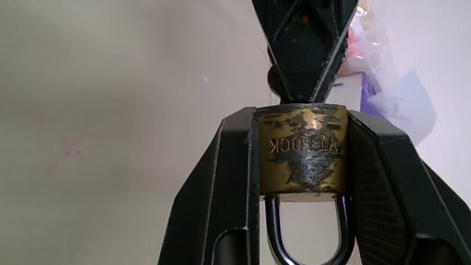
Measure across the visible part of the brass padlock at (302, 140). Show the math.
Real size ≈ 2.1 cm
Edge pixels: (302, 104), (302, 192)
Size in pixels = 192 − 104 = 88 px
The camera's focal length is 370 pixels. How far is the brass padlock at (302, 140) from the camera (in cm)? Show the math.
Distance from the camera = focal length × real size / size in pixels = 370 × 2.1 / 88 = 8.8 cm
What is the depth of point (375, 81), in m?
0.448
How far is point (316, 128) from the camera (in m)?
0.088
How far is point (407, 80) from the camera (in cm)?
41.3
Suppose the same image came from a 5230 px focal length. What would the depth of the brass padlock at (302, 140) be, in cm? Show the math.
Distance from the camera = focal length × real size / size in pixels = 5230 × 2.1 / 88 = 124.8 cm
